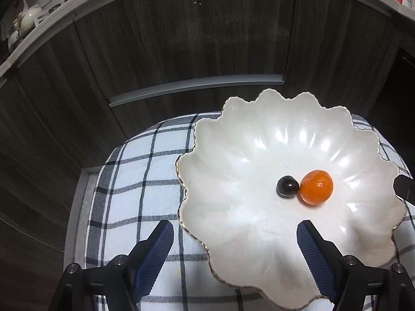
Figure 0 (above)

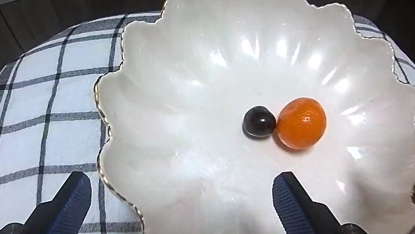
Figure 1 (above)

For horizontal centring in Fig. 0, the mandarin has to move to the left.
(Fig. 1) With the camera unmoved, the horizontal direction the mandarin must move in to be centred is left.
